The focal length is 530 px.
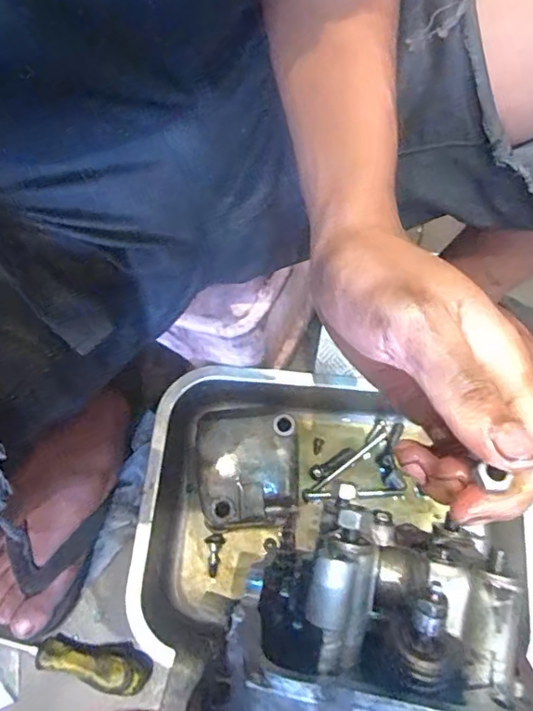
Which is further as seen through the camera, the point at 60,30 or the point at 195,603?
the point at 195,603

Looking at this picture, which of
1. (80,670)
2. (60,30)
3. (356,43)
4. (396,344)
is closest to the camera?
(396,344)

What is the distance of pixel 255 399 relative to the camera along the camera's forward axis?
57.4 cm

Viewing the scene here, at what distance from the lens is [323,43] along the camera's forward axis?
10.57 inches

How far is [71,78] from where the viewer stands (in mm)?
249

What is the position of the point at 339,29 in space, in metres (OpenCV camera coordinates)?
(0.036, -0.162, 0.265)

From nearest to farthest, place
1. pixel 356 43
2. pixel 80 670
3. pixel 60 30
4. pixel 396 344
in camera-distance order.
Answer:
pixel 396 344 < pixel 60 30 < pixel 356 43 < pixel 80 670

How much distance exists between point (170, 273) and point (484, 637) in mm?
297

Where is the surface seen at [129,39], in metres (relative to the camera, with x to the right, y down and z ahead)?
(-0.064, -0.147, 0.248)

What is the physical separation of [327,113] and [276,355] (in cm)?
34.4

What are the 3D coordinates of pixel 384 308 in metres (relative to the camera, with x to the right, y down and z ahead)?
(0.042, -0.017, 0.191)

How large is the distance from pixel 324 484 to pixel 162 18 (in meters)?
0.447

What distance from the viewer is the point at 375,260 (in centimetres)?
20.4

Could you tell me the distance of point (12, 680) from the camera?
533mm

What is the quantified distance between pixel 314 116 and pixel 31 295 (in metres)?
0.189

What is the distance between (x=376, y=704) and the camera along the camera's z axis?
153 mm

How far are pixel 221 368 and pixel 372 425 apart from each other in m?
0.178

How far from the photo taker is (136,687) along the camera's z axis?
499 millimetres

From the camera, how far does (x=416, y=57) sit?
0.999 ft

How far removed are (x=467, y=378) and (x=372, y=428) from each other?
0.409 metres

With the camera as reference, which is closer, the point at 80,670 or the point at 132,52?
the point at 132,52

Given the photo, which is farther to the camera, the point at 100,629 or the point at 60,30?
the point at 100,629

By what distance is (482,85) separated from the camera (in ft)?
0.964
